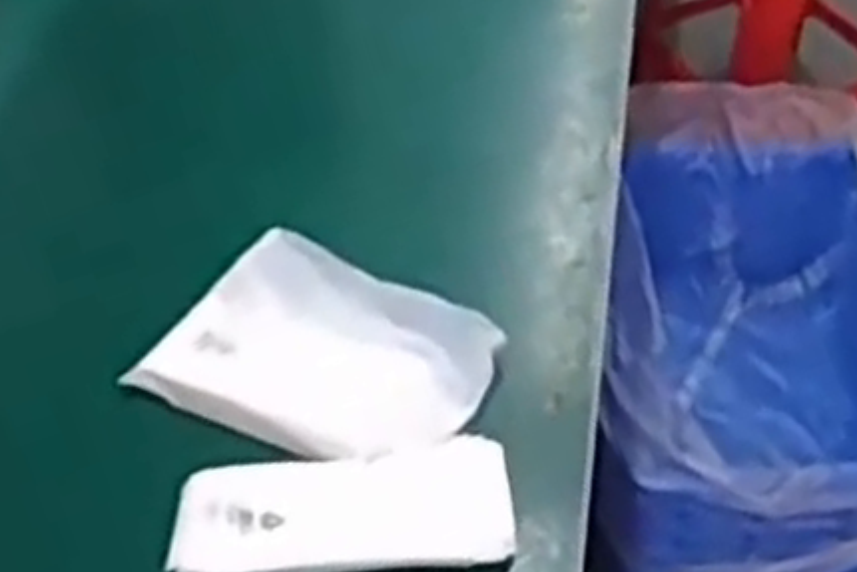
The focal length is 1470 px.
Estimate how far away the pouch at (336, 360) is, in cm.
94.3
